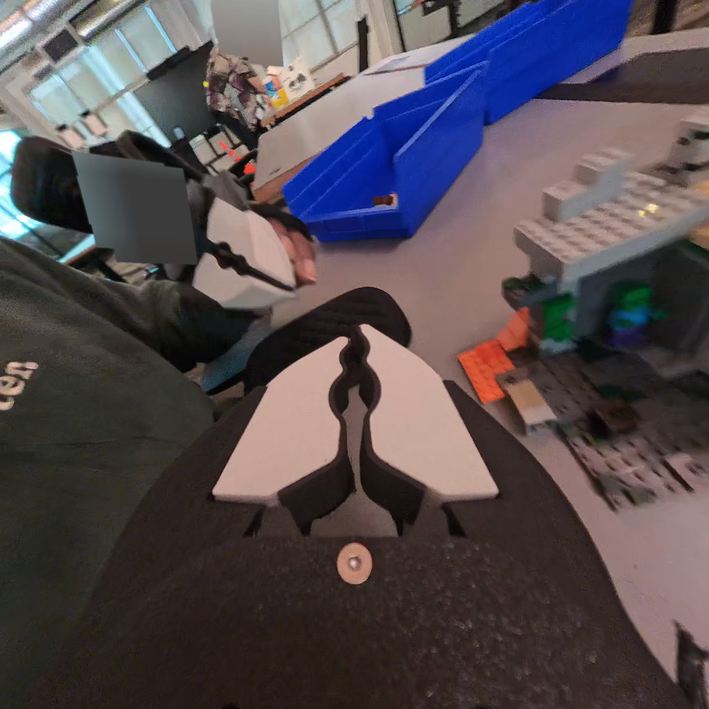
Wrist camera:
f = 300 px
What depth does the camera see the grey brick build located at (613, 237) at (meters)? Digits only.
=> 0.136
I need to know which is nearer the camera, pixel (705, 300) or the orange plate located at (485, 364).
=> pixel (705, 300)
which one closer to camera, pixel (471, 1) or pixel (561, 209)?
=> pixel (561, 209)
Camera distance of pixel (355, 254) (meters)? Digits only.
=> 0.438
Estimate the camera's range to pixel (239, 248). Give it in meters. Digits only.
=> 0.171
Find the distance between pixel (354, 345) and the camera. Give it in meters. Digits only.
=> 0.121
Find the distance between the grey brick build located at (613, 237) and pixel (239, 248). Give it in meters. Digits only.
=> 0.188
